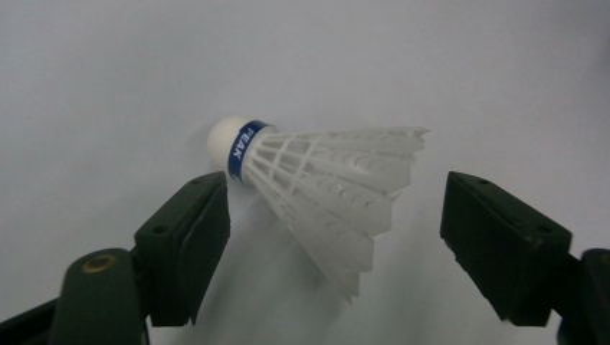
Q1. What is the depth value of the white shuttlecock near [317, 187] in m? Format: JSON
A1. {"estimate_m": 0.101}

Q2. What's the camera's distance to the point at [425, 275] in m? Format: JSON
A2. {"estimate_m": 0.138}

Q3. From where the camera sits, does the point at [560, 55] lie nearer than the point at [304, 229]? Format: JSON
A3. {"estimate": false}

